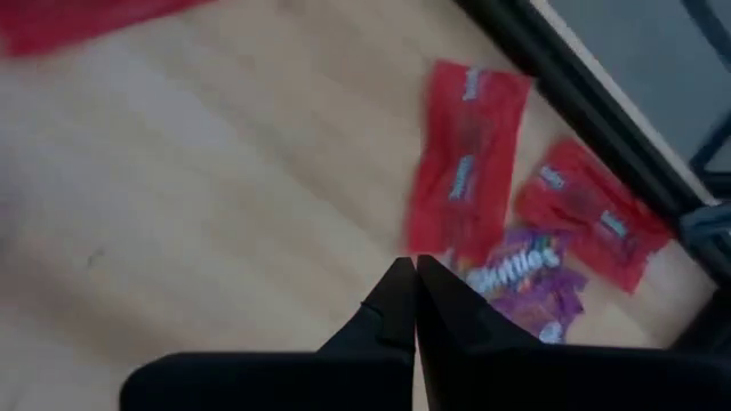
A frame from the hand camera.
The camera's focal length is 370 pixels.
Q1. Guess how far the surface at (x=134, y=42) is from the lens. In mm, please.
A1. 183 millimeters

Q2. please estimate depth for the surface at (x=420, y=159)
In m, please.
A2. 0.218 meters

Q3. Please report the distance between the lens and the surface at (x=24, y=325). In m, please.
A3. 0.192 meters

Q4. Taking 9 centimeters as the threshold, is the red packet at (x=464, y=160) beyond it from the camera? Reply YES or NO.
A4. YES

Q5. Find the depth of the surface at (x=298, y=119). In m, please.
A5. 0.203 meters

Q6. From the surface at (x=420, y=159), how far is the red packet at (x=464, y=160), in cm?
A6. 2.5 centimeters

